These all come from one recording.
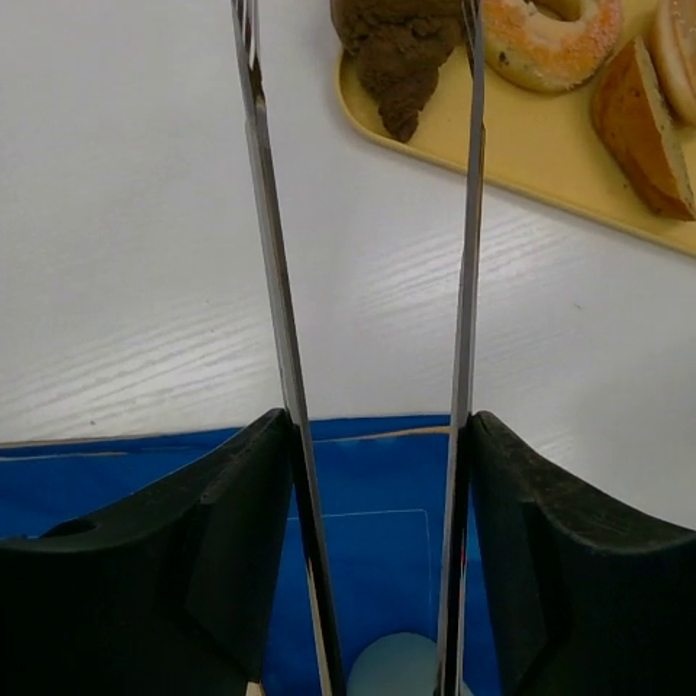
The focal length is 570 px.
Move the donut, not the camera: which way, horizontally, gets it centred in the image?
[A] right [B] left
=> B
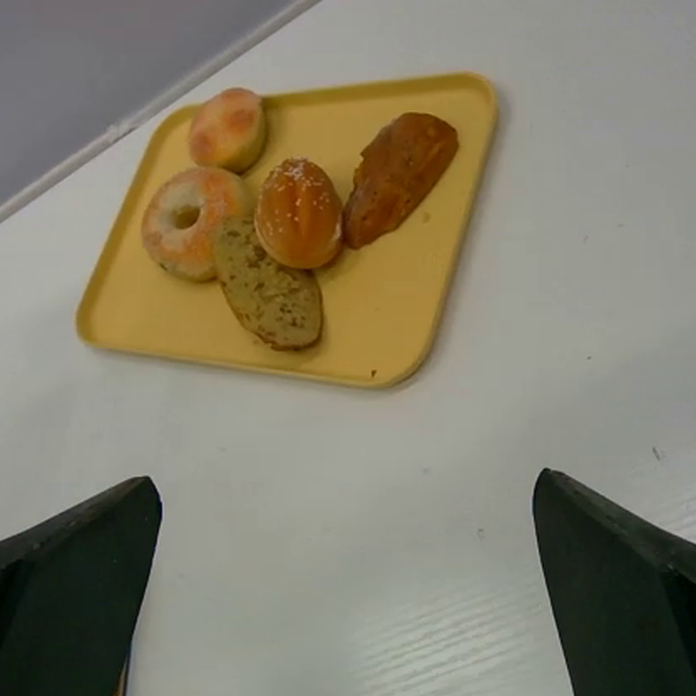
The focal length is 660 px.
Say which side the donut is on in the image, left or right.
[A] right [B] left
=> B
